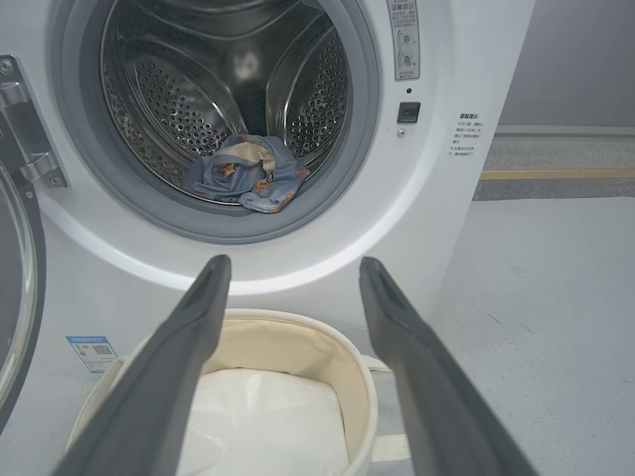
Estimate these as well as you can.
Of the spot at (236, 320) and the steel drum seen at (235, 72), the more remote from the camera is the steel drum seen at (235, 72).
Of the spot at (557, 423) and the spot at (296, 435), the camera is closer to the spot at (296, 435).
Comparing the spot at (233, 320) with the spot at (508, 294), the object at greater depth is the spot at (508, 294).
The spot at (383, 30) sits 11.6in from the camera.
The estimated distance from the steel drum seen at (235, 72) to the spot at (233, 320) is 17.4in.
